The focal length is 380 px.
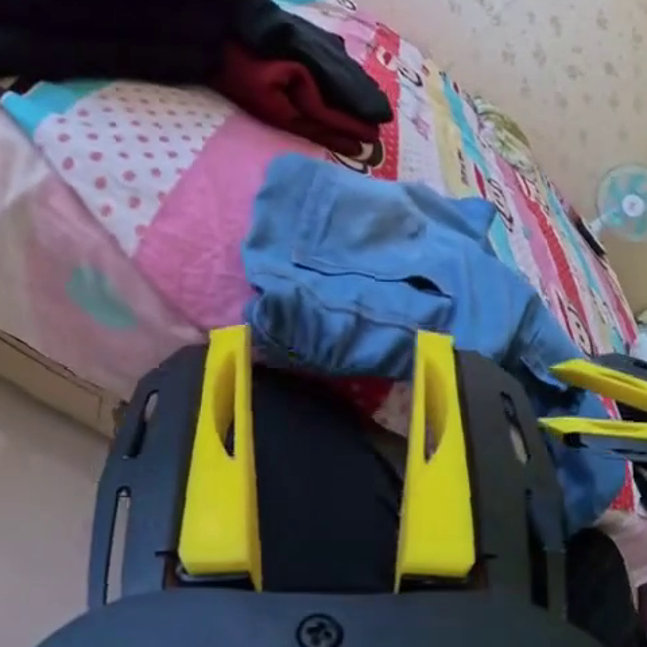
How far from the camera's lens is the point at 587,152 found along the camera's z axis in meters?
1.509

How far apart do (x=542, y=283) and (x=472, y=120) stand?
2.814ft

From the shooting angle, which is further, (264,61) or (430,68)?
(430,68)

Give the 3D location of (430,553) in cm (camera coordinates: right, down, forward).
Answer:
(2.0, 4.3, 6.2)

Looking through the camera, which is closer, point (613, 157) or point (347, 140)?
point (347, 140)

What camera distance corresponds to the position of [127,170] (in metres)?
0.274

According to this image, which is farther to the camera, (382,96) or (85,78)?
(382,96)

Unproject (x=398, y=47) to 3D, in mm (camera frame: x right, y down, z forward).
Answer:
(262, -1001, 1164)

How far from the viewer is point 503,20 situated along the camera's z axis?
121.1 centimetres

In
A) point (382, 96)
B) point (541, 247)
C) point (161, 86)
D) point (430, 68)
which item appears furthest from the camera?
point (430, 68)

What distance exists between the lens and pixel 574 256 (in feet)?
3.759

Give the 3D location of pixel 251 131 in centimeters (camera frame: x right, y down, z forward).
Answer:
(-8.1, -21.4, 39.2)

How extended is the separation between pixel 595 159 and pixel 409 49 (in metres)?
1.081

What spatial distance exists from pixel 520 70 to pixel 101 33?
1747 mm

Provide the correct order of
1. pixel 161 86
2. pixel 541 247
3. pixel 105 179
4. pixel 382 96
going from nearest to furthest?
1. pixel 105 179
2. pixel 161 86
3. pixel 382 96
4. pixel 541 247

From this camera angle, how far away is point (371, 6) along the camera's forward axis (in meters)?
1.285

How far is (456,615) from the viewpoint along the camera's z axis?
0.046m

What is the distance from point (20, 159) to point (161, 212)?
0.413 ft

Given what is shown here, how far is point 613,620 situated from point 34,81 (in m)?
1.004

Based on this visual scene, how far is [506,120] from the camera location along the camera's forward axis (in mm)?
1360

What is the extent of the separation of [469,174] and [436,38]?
103.3cm

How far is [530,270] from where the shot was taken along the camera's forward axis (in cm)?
76.0

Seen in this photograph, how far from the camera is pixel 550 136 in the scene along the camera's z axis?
1.513 metres
